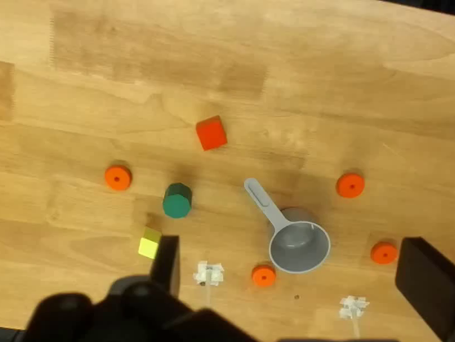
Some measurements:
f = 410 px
Prompt: Of the cup and the red cube, which one is farther from the camera?
Options: the red cube | the cup
Response: the cup

Prompt: What's the range from the camera to the green cylinder?
Options: 0.262 meters | 0.547 meters
Response: 0.547 meters

Prompt: Jaw opening for the green cylinder?
Options: 0.039 meters | 0.010 meters | 0.016 meters | 0.025 meters
Response: 0.039 meters

Prompt: To grasp the red cube, what opening width is needed?
Options: 0.023 meters | 0.036 meters | 0.015 meters | 0.055 meters
Response: 0.036 meters

Prompt: The red cube @ x=211, y=132 to the green cylinder @ x=177, y=205, how far?
Options: 0.210 meters | 0.054 meters | 0.106 meters | 0.417 meters
Response: 0.106 meters

